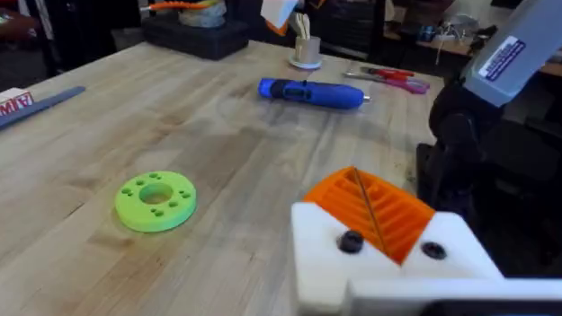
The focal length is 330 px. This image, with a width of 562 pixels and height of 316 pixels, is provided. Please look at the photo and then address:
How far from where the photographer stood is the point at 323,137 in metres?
0.560

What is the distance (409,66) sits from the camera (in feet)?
6.124

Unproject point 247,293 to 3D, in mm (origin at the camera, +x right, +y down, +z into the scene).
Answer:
(-32, 129, 310)

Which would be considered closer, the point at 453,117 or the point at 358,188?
the point at 358,188

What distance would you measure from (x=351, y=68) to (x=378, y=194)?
2.528 feet

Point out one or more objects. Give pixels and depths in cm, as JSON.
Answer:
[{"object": "white holder", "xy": [386, 266], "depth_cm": 10.1}]

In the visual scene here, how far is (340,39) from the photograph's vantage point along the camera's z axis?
5.886 ft

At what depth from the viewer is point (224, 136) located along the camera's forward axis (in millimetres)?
535

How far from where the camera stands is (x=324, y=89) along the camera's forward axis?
63.4 cm

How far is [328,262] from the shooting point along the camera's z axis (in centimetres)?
10.2

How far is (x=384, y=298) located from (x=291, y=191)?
14.08 inches

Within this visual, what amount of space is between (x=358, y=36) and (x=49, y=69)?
94.77 inches

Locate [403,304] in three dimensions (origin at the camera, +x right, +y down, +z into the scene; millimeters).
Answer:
(30, 36, 80)

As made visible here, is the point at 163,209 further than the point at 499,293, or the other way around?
the point at 163,209

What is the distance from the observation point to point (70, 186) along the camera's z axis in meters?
0.404

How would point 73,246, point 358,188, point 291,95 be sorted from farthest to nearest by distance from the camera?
point 291,95
point 73,246
point 358,188

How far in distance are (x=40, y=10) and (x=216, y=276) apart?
116.56 inches

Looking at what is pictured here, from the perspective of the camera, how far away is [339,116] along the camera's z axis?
2.073 feet
